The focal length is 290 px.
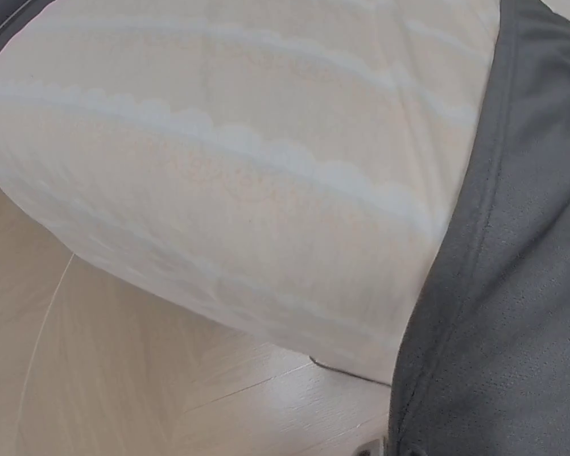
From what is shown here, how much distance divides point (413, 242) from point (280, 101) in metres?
0.101

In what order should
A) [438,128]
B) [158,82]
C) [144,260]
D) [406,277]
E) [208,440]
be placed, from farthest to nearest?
[208,440]
[144,260]
[158,82]
[438,128]
[406,277]

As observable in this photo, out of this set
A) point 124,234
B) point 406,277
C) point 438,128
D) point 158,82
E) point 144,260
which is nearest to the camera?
point 406,277

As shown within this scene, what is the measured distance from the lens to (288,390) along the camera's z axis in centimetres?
47.9

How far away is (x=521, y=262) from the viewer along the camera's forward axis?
0.116m

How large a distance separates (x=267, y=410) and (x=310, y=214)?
18.30 inches

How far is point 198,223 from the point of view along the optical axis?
0.158 meters

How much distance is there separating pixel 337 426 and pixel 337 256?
0.454 metres

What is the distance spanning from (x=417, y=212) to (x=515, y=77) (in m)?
0.129

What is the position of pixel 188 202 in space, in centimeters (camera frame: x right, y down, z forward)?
(-4.9, -1.3, 15.7)

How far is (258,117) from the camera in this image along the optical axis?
158mm

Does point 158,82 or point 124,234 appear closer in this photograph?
point 158,82

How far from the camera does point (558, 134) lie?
0.427ft

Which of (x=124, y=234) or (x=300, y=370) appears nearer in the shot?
(x=124, y=234)

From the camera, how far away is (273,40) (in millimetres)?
185

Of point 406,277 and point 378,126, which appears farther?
point 378,126

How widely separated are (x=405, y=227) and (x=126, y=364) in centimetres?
61.5

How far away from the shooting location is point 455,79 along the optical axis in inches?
6.40

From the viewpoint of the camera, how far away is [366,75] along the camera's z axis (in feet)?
0.543

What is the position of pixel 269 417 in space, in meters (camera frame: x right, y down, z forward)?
(-0.045, 0.325, 0.465)

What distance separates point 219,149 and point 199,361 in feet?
1.586

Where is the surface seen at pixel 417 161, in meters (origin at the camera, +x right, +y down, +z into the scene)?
(0.063, -0.036, 0.138)

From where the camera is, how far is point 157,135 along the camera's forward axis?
166 mm
